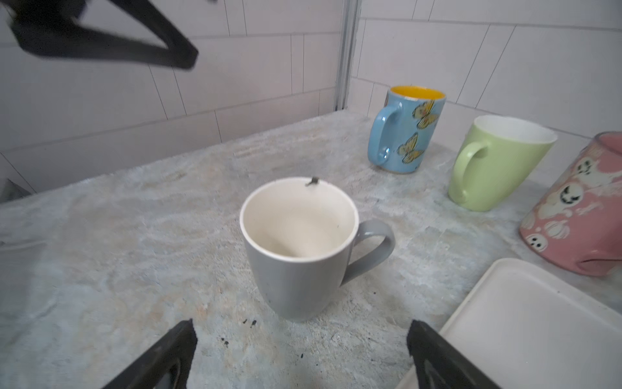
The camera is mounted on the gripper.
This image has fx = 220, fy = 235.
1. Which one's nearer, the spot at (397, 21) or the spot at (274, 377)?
The spot at (274, 377).
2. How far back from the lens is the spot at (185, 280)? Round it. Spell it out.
Nine inches.
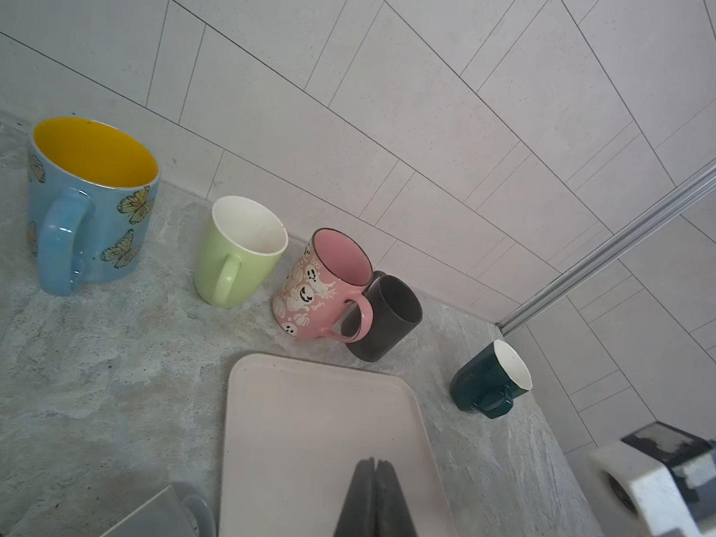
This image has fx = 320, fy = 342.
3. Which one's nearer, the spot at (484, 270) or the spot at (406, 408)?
The spot at (406, 408).
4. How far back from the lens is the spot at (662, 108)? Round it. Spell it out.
Twenty-two inches.
